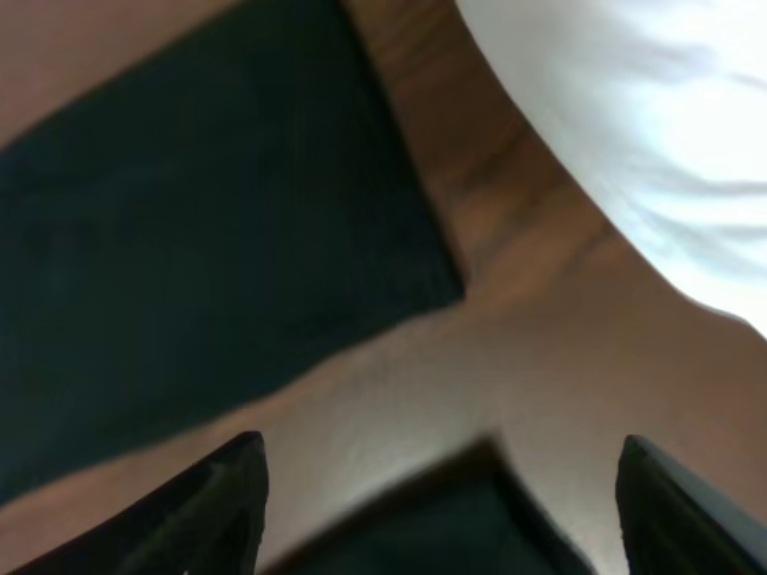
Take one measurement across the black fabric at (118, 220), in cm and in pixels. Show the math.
Physical span ≈ 12.7 cm
Opposite edges: (69, 105), (204, 419)
Span in the image = √((204 - 69)² + (419 - 105)²) = 342 px
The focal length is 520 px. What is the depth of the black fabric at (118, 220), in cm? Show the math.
Depth = focal length · physical span / span in the image = 520 · 12.7 / 342 = 19.3 cm
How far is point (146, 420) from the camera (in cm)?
19.6
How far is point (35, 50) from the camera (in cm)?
19.0
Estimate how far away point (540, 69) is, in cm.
16.7
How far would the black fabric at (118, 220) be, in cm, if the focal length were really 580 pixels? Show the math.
Depth = focal length · physical span / span in the image = 580 · 12.7 / 342 = 21.5 cm
